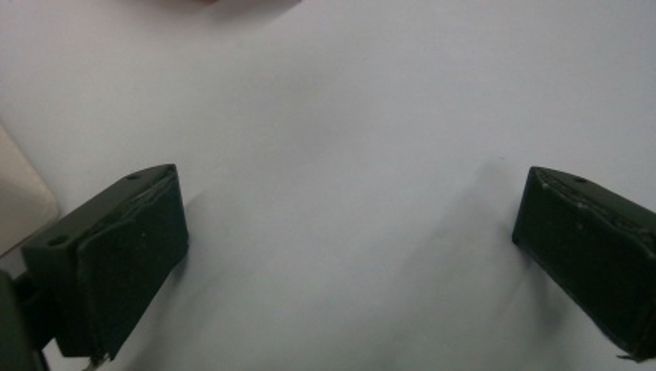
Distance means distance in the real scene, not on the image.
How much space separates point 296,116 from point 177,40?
0.185 feet

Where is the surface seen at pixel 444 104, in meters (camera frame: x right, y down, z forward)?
(0.040, -0.028, 0.116)

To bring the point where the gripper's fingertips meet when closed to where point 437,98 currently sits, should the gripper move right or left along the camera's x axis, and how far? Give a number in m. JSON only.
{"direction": "right", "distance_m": 0.028}

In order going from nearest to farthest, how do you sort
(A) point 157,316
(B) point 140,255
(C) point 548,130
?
(B) point 140,255 < (A) point 157,316 < (C) point 548,130

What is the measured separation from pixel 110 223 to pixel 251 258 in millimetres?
40

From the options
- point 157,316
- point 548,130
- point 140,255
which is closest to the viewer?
point 140,255

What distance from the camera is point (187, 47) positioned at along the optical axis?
4.85 inches

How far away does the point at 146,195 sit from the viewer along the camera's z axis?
7.0cm

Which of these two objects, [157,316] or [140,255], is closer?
[140,255]

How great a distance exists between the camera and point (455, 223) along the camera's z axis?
0.099 metres

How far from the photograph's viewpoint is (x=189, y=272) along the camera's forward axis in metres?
0.091

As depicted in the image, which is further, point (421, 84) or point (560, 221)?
point (421, 84)

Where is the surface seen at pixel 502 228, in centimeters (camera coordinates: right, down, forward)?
(5.1, 1.2, 9.8)

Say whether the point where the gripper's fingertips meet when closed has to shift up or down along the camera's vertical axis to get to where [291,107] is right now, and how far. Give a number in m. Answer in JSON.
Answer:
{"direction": "up", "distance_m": 0.028}

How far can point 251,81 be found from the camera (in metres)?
0.118

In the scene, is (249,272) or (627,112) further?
(627,112)

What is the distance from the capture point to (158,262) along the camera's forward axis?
73mm

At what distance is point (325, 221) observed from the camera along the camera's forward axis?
0.322 feet

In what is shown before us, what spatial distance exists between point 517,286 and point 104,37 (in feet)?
0.533

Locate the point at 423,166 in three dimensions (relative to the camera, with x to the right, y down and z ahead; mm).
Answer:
(30, -6, 106)

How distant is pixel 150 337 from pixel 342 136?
0.078m

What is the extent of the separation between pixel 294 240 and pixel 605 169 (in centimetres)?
10.2

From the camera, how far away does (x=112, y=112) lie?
11.1 centimetres

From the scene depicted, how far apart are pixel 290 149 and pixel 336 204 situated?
2.4 cm

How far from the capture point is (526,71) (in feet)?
0.401

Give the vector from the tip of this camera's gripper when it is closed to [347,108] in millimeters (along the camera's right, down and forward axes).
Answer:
(-3, -28, 2)

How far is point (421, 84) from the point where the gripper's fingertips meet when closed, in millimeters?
45
